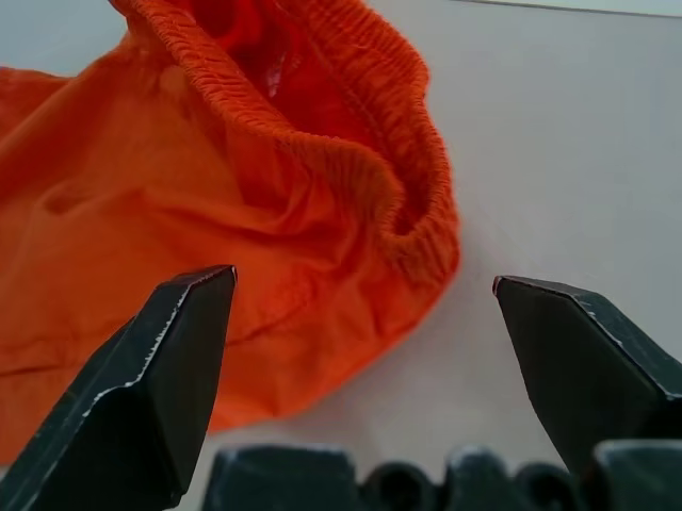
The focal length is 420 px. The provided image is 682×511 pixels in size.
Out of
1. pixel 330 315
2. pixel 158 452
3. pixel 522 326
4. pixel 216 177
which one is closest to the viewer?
pixel 158 452

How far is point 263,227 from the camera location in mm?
168

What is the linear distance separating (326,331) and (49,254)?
138 mm

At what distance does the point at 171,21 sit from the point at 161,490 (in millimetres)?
156

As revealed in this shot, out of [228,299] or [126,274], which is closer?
[228,299]

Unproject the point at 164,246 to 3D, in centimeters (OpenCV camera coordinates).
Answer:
(-7.7, -0.3, 18.8)

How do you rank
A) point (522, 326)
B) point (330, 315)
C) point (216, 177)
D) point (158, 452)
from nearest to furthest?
point (158, 452) < point (522, 326) < point (330, 315) < point (216, 177)

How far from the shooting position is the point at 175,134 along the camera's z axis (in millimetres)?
213

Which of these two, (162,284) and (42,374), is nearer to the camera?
(162,284)

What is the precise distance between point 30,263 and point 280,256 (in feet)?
0.40

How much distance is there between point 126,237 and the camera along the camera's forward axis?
0.19 m

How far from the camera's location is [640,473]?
51mm

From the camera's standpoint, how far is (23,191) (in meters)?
0.21

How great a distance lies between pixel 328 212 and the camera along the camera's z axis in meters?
0.15

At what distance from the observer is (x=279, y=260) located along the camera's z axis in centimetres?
15.6

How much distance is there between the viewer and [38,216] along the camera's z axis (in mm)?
197

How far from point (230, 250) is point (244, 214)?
19 mm

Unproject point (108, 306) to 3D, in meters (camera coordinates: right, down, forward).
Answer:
(-0.097, 0.022, 0.178)

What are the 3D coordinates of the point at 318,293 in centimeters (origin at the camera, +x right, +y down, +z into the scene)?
(-0.6, 1.3, 14.4)

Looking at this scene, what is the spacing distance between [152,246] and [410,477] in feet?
0.54

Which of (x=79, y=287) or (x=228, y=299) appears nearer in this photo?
(x=228, y=299)

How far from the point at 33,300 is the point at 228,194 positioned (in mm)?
96

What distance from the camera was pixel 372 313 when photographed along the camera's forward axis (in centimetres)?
13.6
